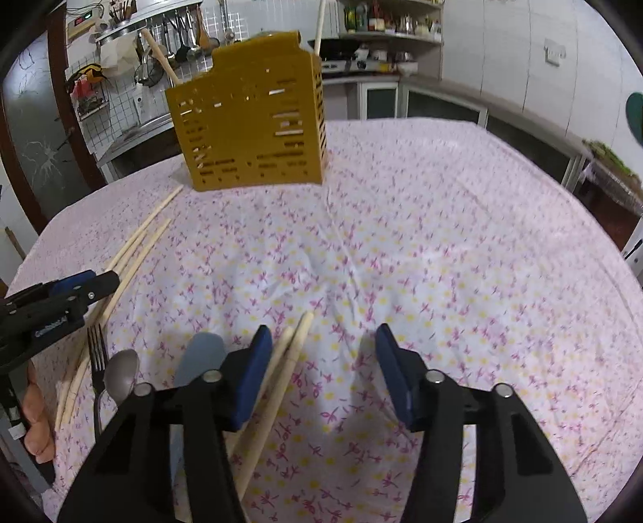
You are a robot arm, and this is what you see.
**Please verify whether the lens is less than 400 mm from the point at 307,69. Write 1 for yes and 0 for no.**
1

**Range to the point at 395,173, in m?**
0.239 m

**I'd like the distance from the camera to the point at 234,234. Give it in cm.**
19.3 cm

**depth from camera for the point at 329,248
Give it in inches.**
6.8 in

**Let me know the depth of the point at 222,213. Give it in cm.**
21.6 cm

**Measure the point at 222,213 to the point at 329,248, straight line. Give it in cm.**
11.4 cm

